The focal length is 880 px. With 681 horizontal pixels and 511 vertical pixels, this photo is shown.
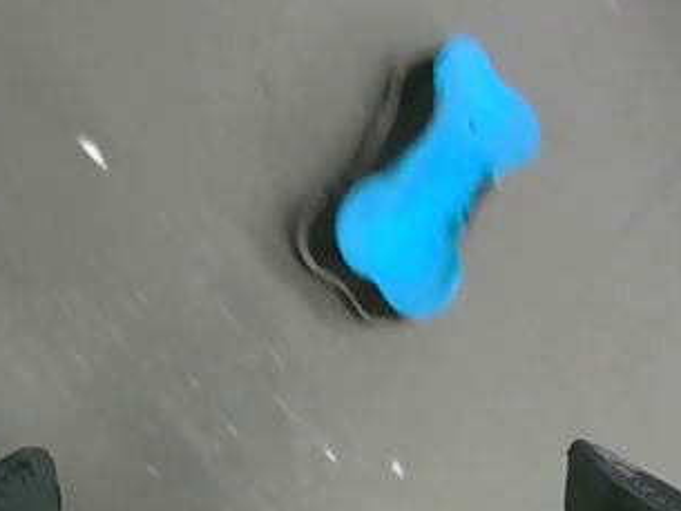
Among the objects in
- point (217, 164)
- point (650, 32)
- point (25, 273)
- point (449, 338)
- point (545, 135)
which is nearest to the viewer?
point (25, 273)

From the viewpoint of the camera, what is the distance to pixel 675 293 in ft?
0.951

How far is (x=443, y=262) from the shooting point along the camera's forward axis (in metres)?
0.212

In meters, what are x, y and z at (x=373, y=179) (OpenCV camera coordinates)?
(0.008, -0.018, 0.211)

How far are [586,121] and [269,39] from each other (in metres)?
0.110

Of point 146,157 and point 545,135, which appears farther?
point 545,135

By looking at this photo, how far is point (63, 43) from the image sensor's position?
0.625ft

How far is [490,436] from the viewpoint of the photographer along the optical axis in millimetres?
238

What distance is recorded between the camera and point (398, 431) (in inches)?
8.73

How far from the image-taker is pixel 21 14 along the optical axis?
187 mm

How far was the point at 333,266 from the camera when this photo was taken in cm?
21.5

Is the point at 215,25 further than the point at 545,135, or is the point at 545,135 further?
the point at 545,135

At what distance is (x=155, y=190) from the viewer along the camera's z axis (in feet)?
0.645

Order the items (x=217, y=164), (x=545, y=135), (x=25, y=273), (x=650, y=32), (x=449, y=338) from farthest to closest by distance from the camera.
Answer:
(x=650, y=32), (x=545, y=135), (x=449, y=338), (x=217, y=164), (x=25, y=273)

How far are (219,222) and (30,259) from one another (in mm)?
45

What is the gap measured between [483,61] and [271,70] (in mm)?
55

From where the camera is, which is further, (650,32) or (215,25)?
(650,32)

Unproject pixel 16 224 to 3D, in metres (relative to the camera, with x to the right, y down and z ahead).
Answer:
(-0.067, -0.006, 0.179)

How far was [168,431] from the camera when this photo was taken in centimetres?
18.9

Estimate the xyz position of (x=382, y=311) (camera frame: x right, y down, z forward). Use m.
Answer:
(0.010, 0.014, 0.216)

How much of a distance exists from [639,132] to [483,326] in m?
0.095

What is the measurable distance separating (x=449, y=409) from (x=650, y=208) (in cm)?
10.6

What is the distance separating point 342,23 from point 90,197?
8.4 cm
